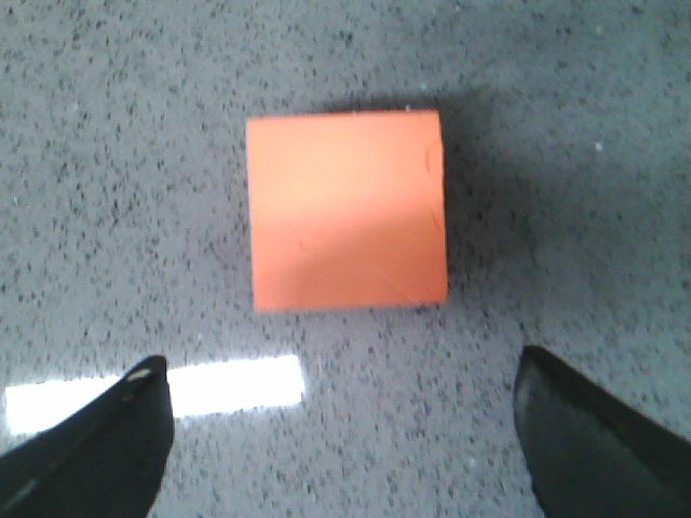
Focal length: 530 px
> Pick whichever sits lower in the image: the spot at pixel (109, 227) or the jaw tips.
The jaw tips are lower in the image.
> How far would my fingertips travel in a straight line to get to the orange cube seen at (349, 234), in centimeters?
Close to 5.9 cm.
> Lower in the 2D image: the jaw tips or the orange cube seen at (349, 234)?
In the 2D image, the jaw tips appear lower than the orange cube seen at (349, 234).
